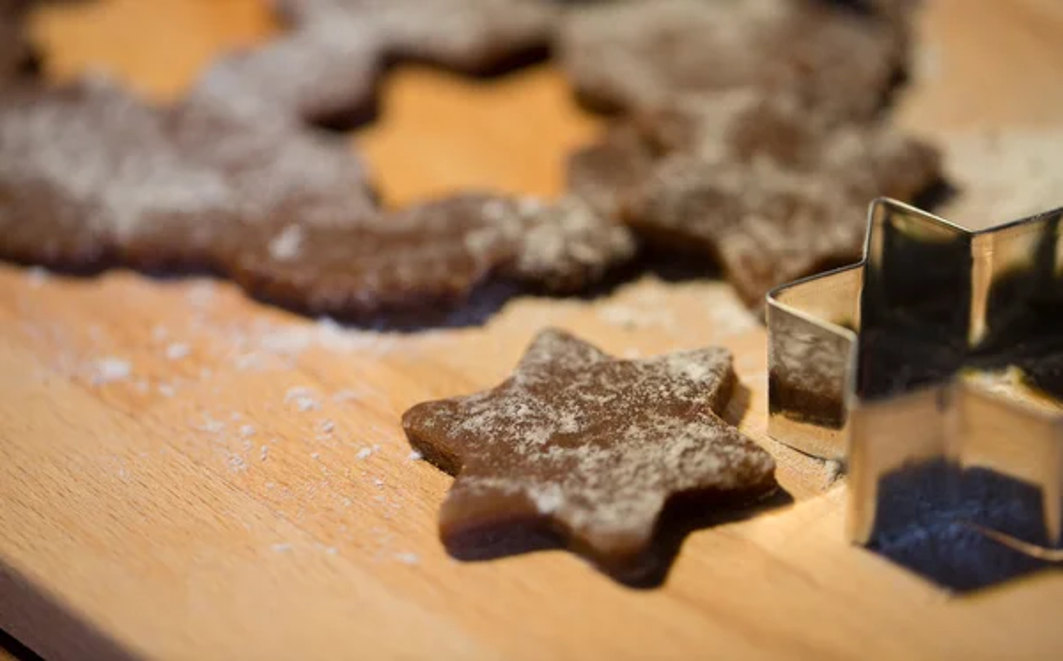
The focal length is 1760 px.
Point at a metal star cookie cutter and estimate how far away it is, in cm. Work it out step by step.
Location: (934, 373)
Edges: (870, 209), (1012, 546)
Size in the image = √((1012 - 870)² + (546 - 209)²) = 366 px
Physical size ≈ 4.7 cm
Distance = focal length · physical size / size in the image = 1760 · 4.7 / 366 = 22.6 cm
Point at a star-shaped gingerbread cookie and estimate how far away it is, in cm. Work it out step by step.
Location: (587, 451)
Edges: (431, 461), (764, 451)
Size in the image = √((764 - 431)² + (461 - 451)²) = 333 px
Physical size ≈ 4.2 cm
Distance = focal length · physical size / size in the image = 1760 · 4.2 / 333 = 22.2 cm
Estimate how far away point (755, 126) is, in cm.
28.2
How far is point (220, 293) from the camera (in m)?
0.276
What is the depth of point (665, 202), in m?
0.266
